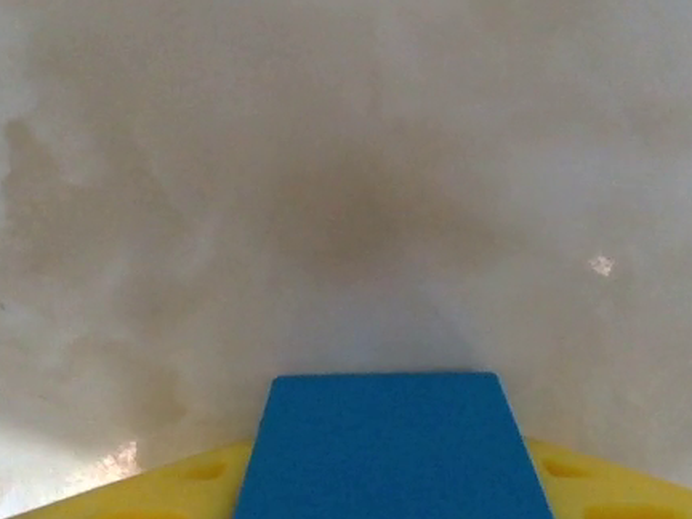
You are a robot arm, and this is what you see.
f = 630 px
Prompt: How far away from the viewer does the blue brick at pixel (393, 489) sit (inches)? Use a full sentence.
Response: The camera sees the blue brick at pixel (393, 489) at a depth of 2.6 inches.

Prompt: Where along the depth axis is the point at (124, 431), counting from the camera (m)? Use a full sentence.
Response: The point at (124, 431) lies at roughly 0.093 metres from the camera.

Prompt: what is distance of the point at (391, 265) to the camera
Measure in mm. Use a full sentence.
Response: From the viewpoint of this photo, the point at (391, 265) is 86 millimetres away.

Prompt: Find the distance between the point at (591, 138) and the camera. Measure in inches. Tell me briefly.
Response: The point at (591, 138) sits 3.2 inches from the camera.

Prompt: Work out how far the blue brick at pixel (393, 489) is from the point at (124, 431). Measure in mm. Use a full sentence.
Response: The real-world distance between the blue brick at pixel (393, 489) and the point at (124, 431) is approximately 45 millimetres.

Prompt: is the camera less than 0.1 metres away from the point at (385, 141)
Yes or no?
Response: yes

